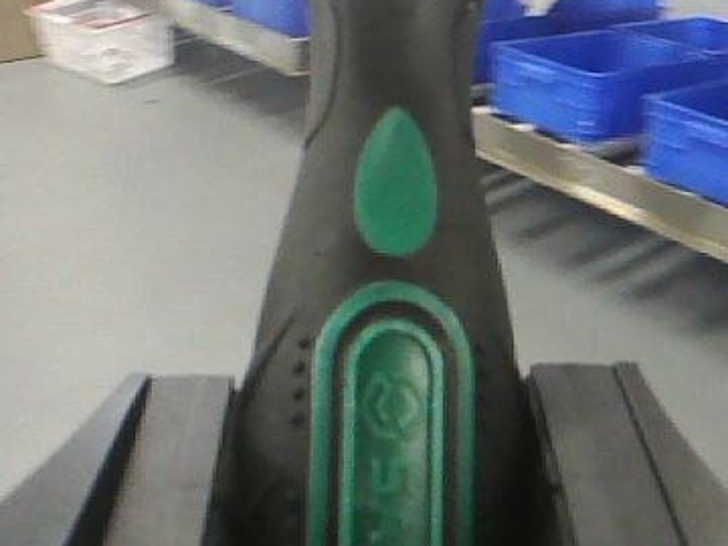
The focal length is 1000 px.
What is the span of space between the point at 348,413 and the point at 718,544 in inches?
1.48

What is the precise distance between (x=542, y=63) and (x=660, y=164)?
1.221ft

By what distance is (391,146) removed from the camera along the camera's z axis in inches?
4.66

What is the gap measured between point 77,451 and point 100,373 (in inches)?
80.39

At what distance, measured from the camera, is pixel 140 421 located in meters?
0.11

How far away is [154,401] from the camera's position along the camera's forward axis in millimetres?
113

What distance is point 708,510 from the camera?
95 mm

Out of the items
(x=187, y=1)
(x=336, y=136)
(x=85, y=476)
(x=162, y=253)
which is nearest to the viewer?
(x=85, y=476)

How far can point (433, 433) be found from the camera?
107 millimetres

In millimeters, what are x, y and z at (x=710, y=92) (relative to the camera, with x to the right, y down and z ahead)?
(710, -370, 2015)

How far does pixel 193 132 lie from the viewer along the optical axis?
3132mm

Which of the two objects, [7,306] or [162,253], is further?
[162,253]

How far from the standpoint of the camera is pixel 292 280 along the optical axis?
11.4 centimetres

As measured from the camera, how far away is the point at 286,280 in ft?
0.38

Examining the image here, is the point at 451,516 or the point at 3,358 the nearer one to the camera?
the point at 451,516

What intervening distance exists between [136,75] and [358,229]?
3643 millimetres

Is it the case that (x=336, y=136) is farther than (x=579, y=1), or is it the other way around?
(x=579, y=1)

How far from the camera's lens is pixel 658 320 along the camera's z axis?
6.939 feet

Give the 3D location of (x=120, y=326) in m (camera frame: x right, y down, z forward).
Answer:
(-0.530, 0.115, 2.213)

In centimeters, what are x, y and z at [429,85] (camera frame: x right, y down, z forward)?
(0.8, -2.4, 12.6)

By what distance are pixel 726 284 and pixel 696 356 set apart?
294mm

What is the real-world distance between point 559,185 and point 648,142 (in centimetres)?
22.0

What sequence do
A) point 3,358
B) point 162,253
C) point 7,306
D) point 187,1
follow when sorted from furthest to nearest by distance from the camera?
point 187,1, point 162,253, point 7,306, point 3,358
